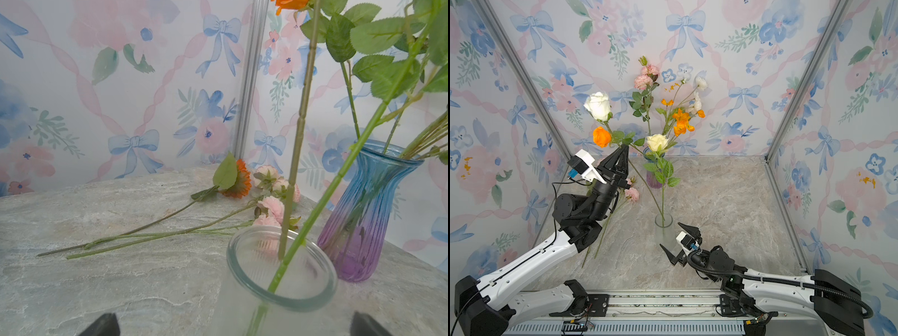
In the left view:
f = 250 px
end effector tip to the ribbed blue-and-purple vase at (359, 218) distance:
386 mm.
